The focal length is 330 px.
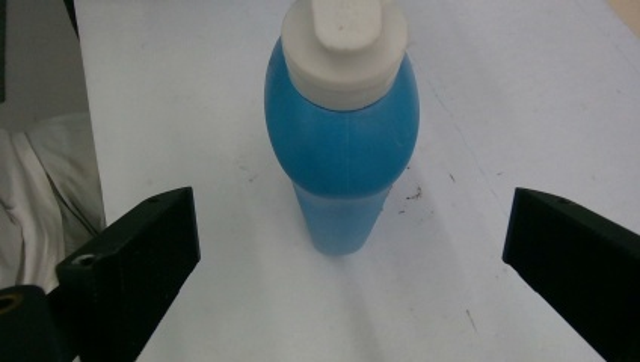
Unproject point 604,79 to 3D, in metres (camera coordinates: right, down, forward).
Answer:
(0.255, -0.091, 0.291)

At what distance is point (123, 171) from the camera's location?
0.28 metres

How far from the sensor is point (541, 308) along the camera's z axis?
230mm

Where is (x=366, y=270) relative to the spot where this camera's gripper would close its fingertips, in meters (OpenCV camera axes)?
(0.026, 0.060, 0.130)

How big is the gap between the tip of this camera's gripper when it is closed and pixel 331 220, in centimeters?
3.5

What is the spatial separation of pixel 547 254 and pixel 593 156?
0.828ft

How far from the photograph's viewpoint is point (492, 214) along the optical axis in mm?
253

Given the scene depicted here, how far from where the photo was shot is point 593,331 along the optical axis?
71mm

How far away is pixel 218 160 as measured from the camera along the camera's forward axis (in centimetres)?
27.6

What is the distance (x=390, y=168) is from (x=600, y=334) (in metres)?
0.06

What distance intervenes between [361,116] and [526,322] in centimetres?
22.2

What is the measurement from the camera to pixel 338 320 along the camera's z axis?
0.23 meters

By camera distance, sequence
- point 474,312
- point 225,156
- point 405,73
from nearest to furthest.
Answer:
1. point 405,73
2. point 474,312
3. point 225,156

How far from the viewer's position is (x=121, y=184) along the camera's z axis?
27.2cm

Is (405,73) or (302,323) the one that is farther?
(302,323)

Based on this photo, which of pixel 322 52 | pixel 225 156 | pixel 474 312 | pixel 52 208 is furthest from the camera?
pixel 52 208

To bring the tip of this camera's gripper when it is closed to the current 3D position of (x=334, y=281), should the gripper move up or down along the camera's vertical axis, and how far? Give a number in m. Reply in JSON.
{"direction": "down", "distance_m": 0.068}

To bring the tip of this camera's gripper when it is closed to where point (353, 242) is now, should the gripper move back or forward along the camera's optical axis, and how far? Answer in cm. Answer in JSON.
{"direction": "forward", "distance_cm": 8.8}

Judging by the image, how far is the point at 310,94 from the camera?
88mm

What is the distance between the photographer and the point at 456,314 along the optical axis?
23.1cm

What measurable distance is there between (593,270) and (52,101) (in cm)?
138.5

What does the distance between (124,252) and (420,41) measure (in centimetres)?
31.6

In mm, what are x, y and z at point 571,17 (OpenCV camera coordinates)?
(244, -158, 315)

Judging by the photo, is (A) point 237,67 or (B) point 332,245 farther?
(A) point 237,67

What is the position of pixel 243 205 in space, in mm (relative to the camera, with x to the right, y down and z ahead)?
(-60, 20, 262)

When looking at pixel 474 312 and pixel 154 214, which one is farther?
pixel 474 312

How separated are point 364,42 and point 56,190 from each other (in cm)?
47.0
